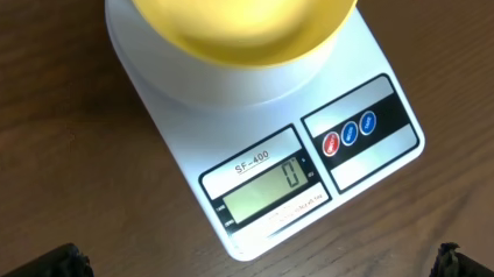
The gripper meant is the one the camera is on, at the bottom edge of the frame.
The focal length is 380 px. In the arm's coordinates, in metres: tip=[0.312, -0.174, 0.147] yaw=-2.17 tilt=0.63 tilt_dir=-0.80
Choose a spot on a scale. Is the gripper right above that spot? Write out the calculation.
Scale: at (287, 136)
Where the gripper would land: (231, 230)
Gap right in the picture ≈ 0.032 m
Gap up in the picture ≈ 0.057 m
Picture right, in the arm's axes = (cos(yaw), sin(yaw)) = (cos(-2.17), sin(-2.17)) = (-0.564, -0.826)
Picture up, in the arm's axes = (-sin(yaw), cos(yaw)) = (0.826, -0.564)
Move = gap right * picture right + gap up * picture up = 0.032 * (-0.564, -0.826) + 0.057 * (0.826, -0.564) = (0.029, -0.059) m
New position = tip + move = (0.312, -0.174) + (0.029, -0.059) = (0.341, -0.233) m
Length of the move = sqrt(0.029^2 + (-0.059)^2) = 0.066 m
Lined up (within 0.02 m)? 0.066 >= 0.02, so no
